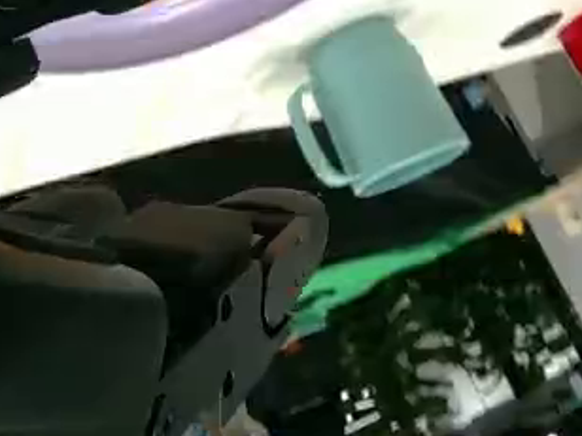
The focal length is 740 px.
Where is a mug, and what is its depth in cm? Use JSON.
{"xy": [390, 119], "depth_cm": 44.0}
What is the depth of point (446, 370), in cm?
384.1
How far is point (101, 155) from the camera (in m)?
0.52
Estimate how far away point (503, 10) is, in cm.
56.0
